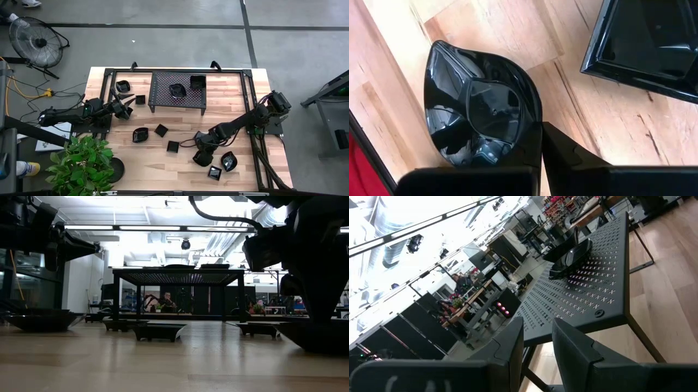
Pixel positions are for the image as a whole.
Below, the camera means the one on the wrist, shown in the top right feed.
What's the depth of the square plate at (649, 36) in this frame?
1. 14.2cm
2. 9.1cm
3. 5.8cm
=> 2. 9.1cm
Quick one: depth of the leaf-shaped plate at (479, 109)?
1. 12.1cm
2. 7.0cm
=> 1. 12.1cm
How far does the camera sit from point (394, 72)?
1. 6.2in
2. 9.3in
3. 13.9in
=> 1. 6.2in
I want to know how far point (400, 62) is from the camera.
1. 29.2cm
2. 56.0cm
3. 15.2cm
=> 3. 15.2cm
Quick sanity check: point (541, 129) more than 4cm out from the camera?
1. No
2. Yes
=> 2. Yes
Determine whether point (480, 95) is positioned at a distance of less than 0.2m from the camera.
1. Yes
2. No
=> 1. Yes
